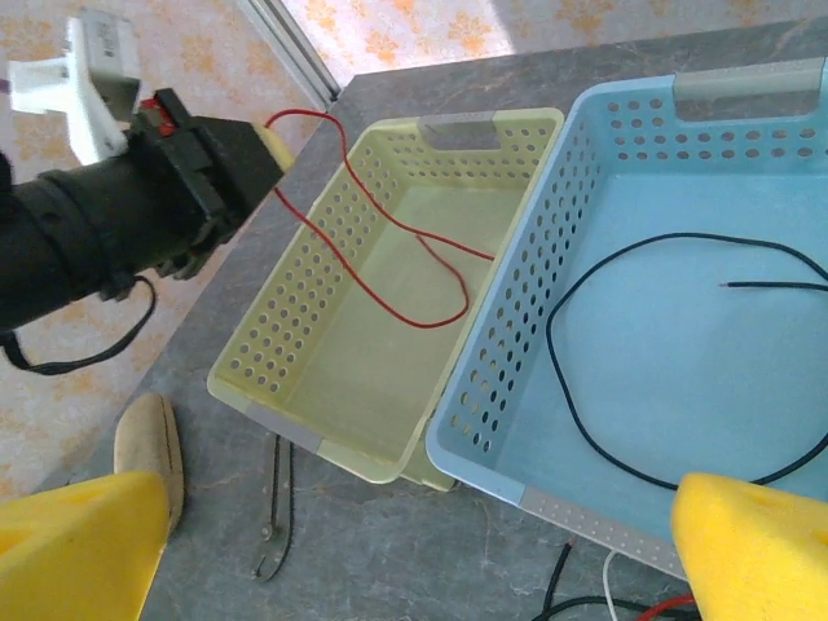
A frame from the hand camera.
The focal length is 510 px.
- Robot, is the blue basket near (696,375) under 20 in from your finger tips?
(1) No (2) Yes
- (2) Yes
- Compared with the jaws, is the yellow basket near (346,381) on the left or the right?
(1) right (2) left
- (2) left
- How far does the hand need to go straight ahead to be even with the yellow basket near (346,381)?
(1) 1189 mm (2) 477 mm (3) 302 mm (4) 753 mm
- (3) 302 mm
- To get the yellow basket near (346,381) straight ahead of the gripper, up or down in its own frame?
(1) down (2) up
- (1) down
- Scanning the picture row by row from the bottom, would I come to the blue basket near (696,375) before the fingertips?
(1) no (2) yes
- (1) no
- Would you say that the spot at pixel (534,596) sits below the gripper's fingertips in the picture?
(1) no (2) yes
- (2) yes
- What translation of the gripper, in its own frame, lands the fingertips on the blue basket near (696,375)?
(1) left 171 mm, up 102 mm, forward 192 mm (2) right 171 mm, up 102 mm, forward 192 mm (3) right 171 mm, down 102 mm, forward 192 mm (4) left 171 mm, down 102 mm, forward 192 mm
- (3) right 171 mm, down 102 mm, forward 192 mm
